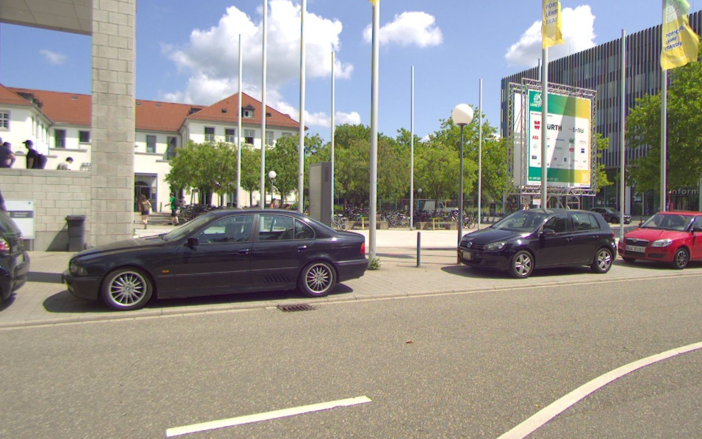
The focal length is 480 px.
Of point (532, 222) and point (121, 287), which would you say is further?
point (532, 222)

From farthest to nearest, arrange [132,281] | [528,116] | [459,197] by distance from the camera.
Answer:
[528,116], [459,197], [132,281]

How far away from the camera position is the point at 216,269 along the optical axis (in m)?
7.34

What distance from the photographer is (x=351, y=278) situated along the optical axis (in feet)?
31.1

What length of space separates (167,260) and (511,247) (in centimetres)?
694

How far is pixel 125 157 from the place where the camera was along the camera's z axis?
345 inches

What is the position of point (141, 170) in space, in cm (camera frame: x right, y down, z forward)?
(-2062, -470, 4830)

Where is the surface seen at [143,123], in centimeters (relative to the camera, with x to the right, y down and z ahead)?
(-2950, -1318, 6957)

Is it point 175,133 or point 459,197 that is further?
point 175,133

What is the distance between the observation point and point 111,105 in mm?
8626

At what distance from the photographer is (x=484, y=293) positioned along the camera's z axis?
839cm

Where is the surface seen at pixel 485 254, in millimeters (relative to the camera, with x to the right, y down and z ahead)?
(2945, 729, 10355)

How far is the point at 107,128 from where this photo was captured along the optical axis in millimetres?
8604

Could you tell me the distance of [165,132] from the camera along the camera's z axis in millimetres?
70755

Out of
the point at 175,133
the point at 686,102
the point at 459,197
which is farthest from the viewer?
the point at 175,133

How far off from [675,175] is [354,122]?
54.2m

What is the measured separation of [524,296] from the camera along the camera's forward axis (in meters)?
8.09

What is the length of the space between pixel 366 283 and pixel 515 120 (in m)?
9.84

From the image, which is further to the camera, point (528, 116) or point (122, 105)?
point (528, 116)

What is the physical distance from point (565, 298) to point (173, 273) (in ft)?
20.4

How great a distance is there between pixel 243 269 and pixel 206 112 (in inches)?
2273

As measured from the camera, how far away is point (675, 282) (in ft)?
32.0

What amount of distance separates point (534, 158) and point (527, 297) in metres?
8.50
